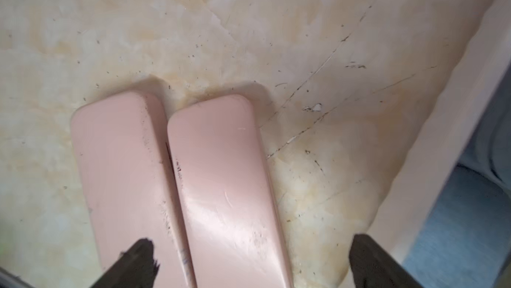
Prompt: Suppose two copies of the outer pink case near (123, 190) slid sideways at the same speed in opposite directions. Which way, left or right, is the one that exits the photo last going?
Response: right

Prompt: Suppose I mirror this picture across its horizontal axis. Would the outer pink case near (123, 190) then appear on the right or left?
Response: left

